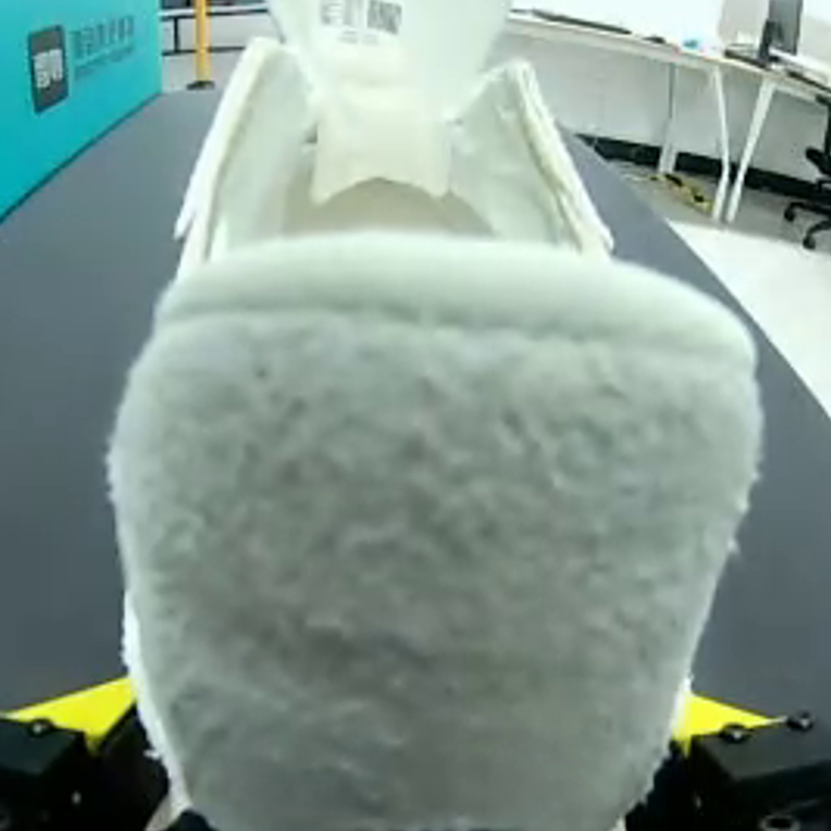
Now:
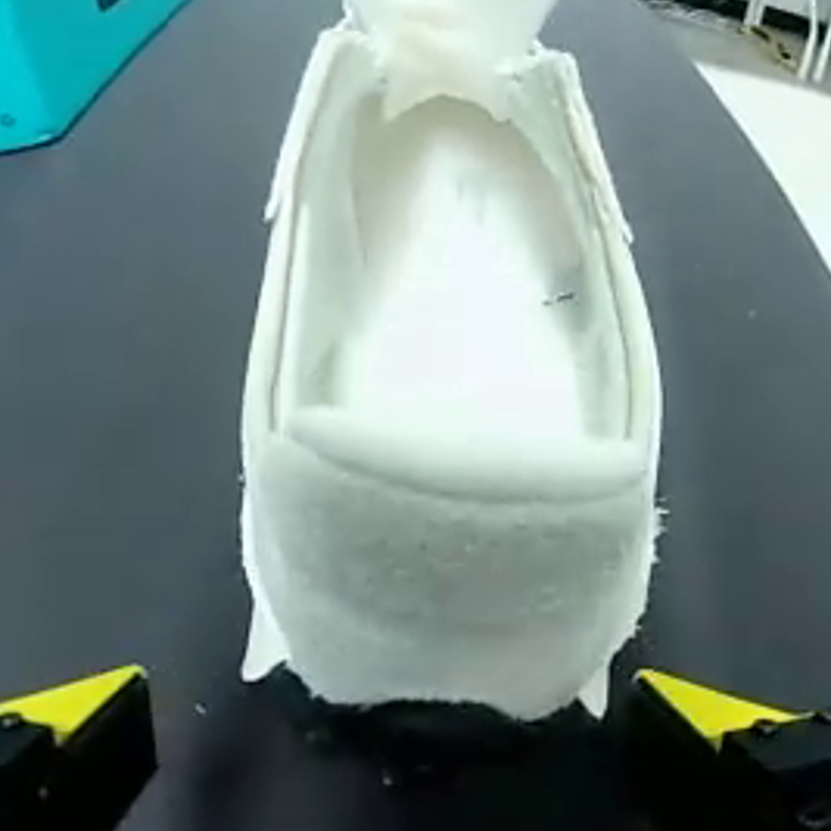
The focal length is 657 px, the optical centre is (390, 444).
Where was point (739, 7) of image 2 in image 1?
[652, 155]
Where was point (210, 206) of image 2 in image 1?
[126, 306]
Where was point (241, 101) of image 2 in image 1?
[166, 210]
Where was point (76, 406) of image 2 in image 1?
out of view
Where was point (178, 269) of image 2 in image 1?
[87, 365]
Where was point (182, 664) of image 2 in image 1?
hidden
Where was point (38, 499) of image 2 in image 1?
out of view
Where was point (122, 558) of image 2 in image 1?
out of view
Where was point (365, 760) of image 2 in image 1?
out of view
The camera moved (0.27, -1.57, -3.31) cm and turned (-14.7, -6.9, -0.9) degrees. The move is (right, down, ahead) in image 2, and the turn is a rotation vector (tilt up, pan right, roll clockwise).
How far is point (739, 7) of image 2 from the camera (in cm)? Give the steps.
Same point in image 1: (652, 155)
Lens distortion: too large to triangulate
Depth by eye ≈ 241.2 cm
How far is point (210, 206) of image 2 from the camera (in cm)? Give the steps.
Same point in image 1: (126, 306)
Lens distortion: too large to triangulate
Depth by eye ≈ 27.4 cm
